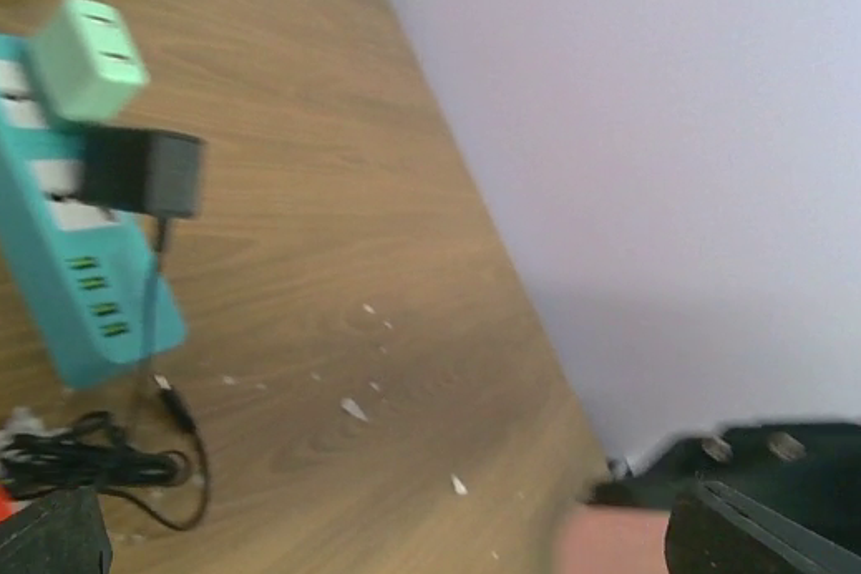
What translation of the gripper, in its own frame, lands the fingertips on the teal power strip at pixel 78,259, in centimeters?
12.8 centimeters to the left; 3.3 centimeters down; 18.0 centimeters forward.

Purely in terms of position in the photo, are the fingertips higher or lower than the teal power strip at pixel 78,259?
Lower.

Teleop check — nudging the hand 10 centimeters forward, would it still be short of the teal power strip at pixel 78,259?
Yes.

